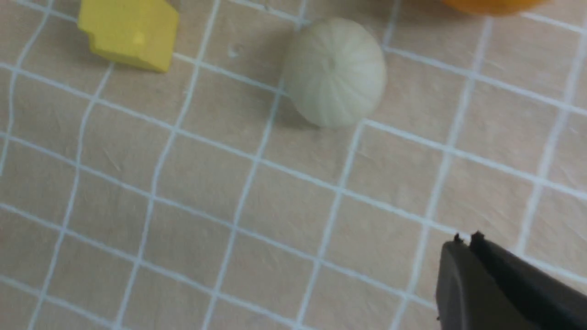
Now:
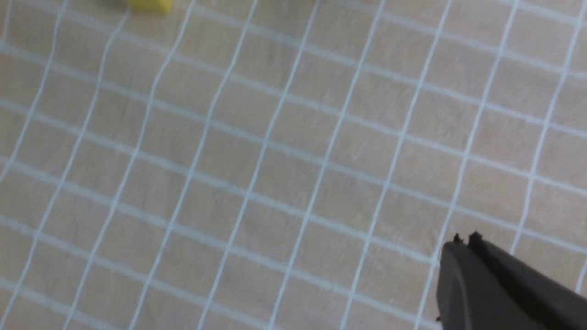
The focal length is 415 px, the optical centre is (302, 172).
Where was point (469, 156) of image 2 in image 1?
out of view
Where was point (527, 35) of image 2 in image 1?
out of view
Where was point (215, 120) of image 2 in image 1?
[244, 232]
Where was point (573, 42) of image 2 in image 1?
out of view
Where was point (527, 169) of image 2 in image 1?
out of view
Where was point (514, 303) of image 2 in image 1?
on the gripper
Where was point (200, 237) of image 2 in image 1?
out of view
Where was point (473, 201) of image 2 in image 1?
out of view
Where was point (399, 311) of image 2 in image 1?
out of view
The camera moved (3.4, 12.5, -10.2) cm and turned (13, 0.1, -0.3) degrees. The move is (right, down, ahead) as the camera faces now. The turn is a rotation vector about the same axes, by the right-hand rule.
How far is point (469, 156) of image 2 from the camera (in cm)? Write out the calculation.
Match in image 1: out of view, so can't triangulate
Depth by eye ≈ 29.7 cm
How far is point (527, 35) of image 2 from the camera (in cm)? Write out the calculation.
Match in image 1: out of view, so can't triangulate
Depth by eye ≈ 30.0 cm
